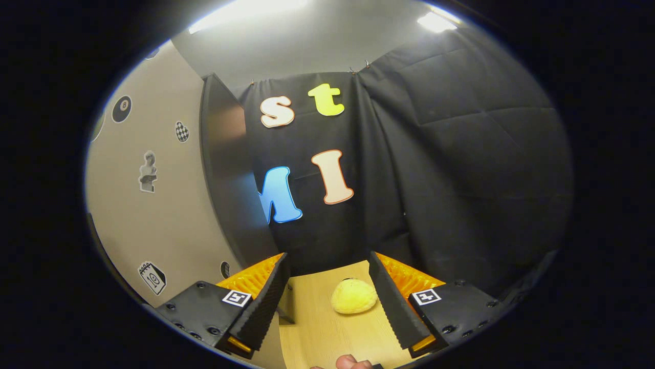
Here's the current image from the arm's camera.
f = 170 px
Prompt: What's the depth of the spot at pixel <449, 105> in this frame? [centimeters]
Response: approx. 44.3 cm

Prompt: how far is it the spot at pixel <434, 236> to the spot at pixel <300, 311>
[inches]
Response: approx. 27.2 in

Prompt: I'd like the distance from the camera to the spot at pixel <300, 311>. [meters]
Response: approx. 0.484 m

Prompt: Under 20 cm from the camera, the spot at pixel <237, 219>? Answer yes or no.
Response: no

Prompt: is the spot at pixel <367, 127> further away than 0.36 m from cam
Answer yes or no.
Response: yes

